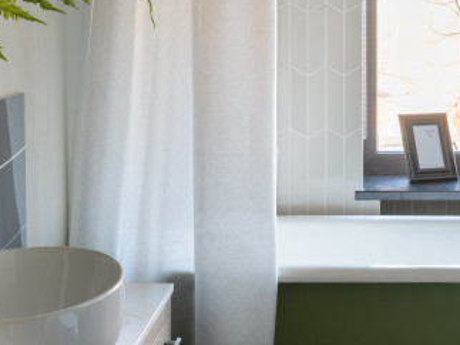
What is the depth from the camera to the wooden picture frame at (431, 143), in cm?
370.5
